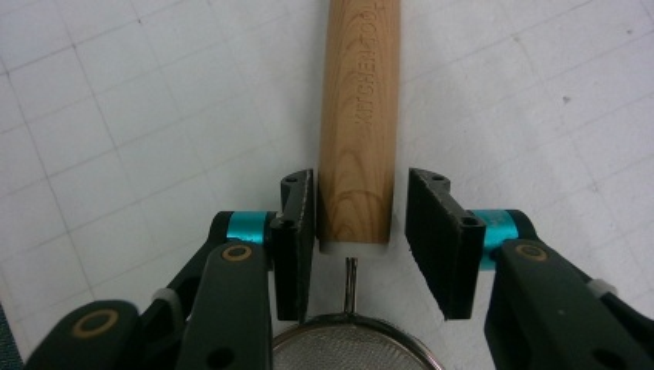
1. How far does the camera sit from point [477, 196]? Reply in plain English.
0.112 m from the camera.
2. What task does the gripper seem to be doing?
Grasping or releasing a strainer
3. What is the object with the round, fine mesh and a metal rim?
It is a kitchen strainer.
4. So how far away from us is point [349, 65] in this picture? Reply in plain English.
Roughly 0.090 m.
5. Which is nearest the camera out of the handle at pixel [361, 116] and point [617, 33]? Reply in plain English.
Looks like the handle at pixel [361, 116].
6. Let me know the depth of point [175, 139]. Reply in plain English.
0.112 m, roughly.
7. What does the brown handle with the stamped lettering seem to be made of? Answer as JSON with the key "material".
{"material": "wood"}
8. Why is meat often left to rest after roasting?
Resting helps the meat keep more of its juices when it is cut.
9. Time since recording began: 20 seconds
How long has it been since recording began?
20 seconds
